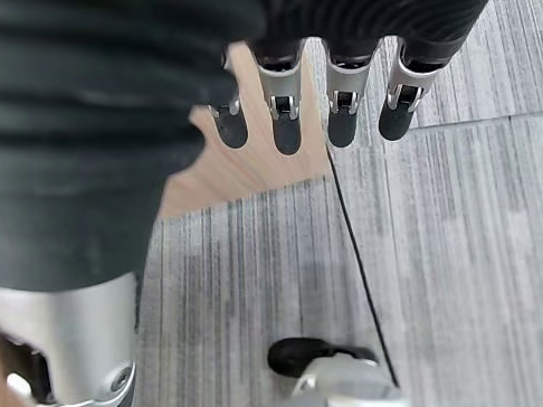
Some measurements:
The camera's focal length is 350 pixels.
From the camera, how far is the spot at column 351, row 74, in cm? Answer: It's about 14.0 centimetres away.
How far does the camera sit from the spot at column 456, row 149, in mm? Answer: The spot at column 456, row 149 sits about 654 millimetres away.
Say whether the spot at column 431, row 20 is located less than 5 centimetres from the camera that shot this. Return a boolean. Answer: false
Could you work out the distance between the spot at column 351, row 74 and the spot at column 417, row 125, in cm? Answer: Roughly 60.3 centimetres in a straight line.
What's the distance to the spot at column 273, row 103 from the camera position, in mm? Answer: Somewhere near 157 millimetres.
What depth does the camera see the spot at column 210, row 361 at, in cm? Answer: 62.5 centimetres, roughly.
